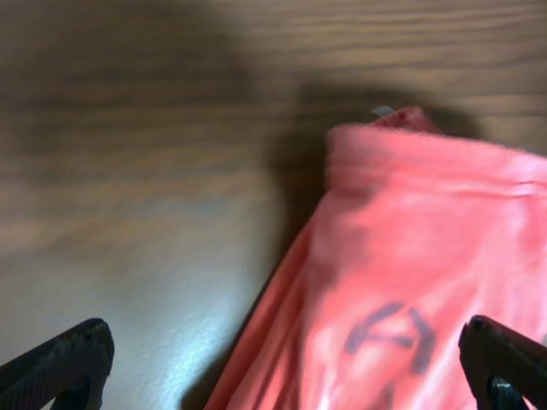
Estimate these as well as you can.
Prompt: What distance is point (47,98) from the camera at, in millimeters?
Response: 164 millimeters

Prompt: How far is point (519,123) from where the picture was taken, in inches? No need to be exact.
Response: 10 inches

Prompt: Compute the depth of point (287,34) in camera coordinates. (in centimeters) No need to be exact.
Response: 20 centimeters

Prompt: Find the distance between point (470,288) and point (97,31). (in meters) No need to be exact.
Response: 0.22 meters

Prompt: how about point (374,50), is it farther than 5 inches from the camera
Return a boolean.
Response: true

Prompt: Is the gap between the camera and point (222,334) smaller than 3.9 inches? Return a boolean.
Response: false

